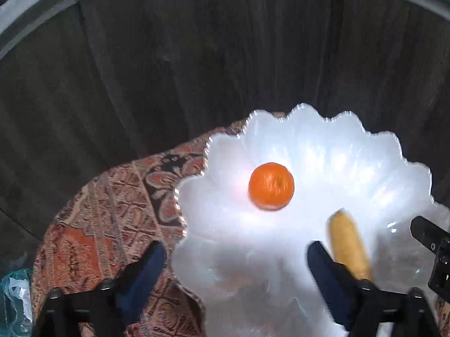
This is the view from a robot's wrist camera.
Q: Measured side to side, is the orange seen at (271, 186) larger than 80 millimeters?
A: no
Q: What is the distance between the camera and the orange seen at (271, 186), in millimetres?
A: 191 millimeters
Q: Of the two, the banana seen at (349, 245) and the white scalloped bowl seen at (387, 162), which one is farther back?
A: the white scalloped bowl
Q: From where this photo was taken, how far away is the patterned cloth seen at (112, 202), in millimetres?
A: 239 millimeters
